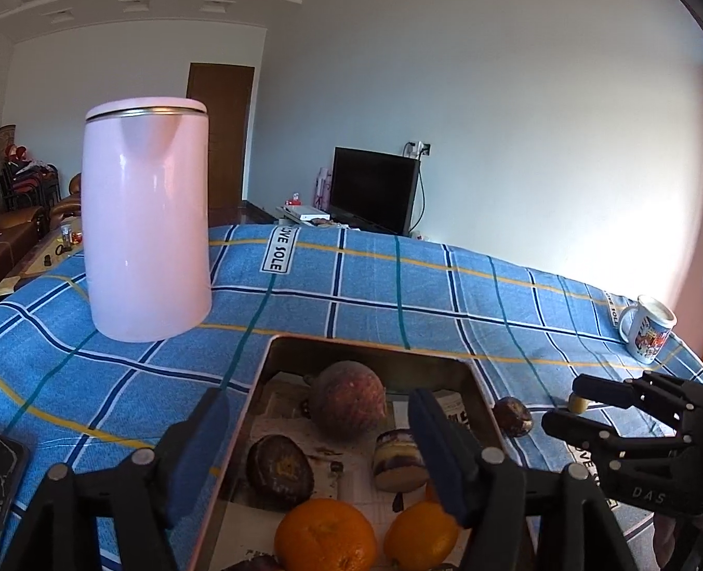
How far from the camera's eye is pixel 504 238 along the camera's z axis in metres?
1.389

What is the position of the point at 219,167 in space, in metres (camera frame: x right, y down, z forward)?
(-1.748, -1.644, 3.856)

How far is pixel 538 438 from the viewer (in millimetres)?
214

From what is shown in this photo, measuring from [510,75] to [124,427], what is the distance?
177.1 cm

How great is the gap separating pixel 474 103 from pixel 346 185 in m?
0.998

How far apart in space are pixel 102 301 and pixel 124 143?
144mm

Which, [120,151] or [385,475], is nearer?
[385,475]

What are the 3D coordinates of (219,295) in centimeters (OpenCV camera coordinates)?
(-15.3, 1.0, 34.5)

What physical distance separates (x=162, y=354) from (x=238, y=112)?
14.517 ft

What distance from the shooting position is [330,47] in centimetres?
224.7

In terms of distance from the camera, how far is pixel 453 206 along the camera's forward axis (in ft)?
5.259

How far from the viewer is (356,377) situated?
0.610 feet

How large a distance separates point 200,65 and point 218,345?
4415 mm

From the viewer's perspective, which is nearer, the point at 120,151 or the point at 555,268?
the point at 120,151

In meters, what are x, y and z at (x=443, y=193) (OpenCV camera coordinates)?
(0.510, -0.507, 1.649)

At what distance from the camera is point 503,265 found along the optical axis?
465 mm

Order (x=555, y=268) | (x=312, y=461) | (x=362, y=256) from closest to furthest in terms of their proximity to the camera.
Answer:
1. (x=312, y=461)
2. (x=362, y=256)
3. (x=555, y=268)

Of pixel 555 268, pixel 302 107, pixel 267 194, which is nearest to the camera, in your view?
pixel 555 268

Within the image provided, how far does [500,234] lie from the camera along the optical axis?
1.399m

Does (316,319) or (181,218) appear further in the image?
(316,319)

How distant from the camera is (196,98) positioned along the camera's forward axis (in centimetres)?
323.8

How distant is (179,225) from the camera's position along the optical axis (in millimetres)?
243

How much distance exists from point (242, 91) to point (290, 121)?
54.40 inches
